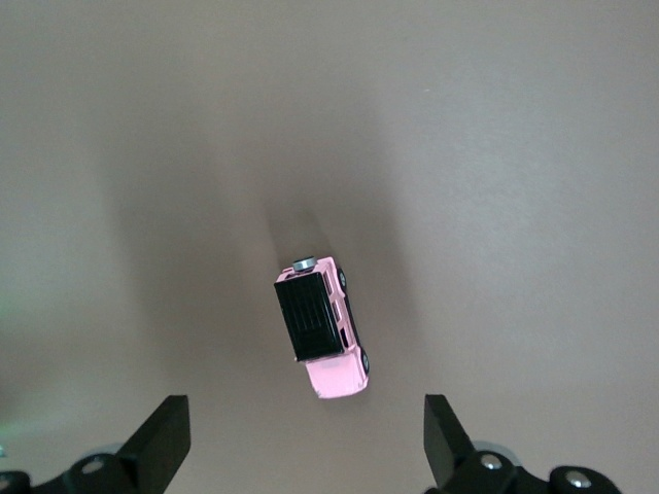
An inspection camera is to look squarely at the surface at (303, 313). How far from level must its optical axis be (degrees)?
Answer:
88 deg.
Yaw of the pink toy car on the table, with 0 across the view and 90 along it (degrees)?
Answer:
73 deg.
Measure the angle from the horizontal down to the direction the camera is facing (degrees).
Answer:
75 deg.
